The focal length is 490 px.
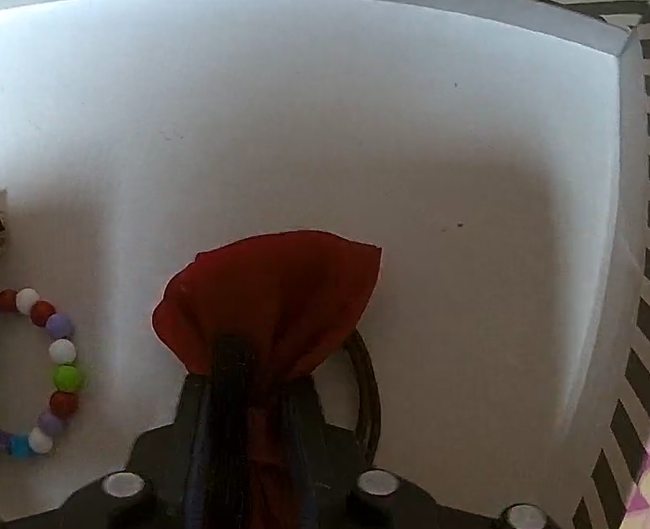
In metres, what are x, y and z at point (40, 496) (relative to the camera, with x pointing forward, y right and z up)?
(0.143, -0.102, -0.087)

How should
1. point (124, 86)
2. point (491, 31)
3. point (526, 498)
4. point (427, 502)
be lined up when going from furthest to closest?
point (124, 86) → point (491, 31) → point (526, 498) → point (427, 502)

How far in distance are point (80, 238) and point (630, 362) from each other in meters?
0.17

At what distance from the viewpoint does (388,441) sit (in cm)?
12.8

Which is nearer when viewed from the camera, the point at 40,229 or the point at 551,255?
the point at 551,255

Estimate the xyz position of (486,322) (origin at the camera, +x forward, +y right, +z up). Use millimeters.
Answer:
(129, 45, -16)

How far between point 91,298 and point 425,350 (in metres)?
0.11

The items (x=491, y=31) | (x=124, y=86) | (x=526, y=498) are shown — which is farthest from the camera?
(x=124, y=86)

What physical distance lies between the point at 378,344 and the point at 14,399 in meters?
0.14

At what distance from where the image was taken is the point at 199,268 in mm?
113

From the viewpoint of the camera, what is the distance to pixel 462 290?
0.432ft

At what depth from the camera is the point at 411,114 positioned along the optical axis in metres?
0.14

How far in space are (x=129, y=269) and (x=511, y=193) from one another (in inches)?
4.79

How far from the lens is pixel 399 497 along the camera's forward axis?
2.86 inches

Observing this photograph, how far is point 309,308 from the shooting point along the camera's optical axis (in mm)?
113

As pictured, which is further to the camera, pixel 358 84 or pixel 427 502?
pixel 358 84

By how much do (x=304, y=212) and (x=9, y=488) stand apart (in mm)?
154

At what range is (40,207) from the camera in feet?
0.53

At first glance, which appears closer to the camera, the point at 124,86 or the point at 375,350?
the point at 375,350

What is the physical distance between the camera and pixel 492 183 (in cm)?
13.5

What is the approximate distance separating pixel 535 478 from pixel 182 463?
97 millimetres

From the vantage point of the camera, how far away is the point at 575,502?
101mm

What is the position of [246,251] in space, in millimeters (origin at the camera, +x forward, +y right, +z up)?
(113, -18, 3)
